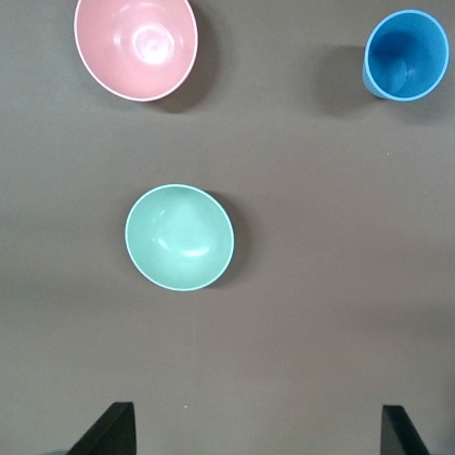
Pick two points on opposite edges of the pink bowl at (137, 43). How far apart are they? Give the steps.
Real span ≈ 13.1 cm
Edge pixels: (78, 50), (196, 50)
Span in the image = 196 - 78 = 118 px
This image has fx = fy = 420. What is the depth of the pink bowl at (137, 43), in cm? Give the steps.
Depth = focal length × real span / span in the image = 420 × 13.1 / 118 = 46.6 cm
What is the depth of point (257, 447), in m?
0.670
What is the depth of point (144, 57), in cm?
50.3
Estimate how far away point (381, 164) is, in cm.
54.8
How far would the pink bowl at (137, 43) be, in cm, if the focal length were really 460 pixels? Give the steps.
Depth = focal length × real span / span in the image = 460 × 13.1 / 118 = 51.1 cm
